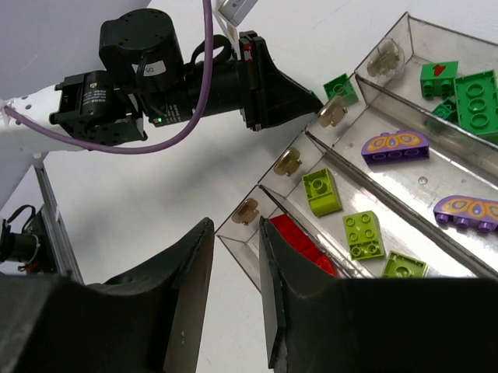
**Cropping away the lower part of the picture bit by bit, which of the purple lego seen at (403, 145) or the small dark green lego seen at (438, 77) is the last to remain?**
The small dark green lego

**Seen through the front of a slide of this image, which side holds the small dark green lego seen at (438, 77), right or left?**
Right

